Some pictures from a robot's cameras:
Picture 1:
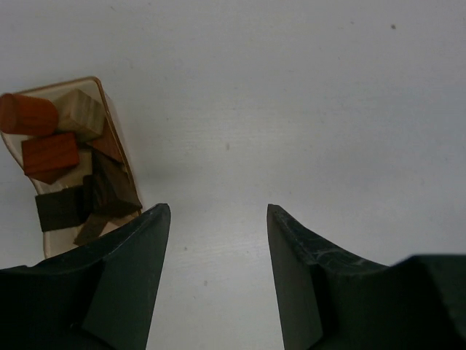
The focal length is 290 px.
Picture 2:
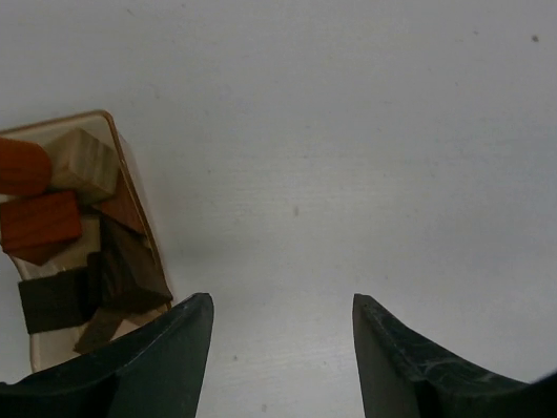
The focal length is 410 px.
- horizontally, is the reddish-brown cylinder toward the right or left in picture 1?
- left
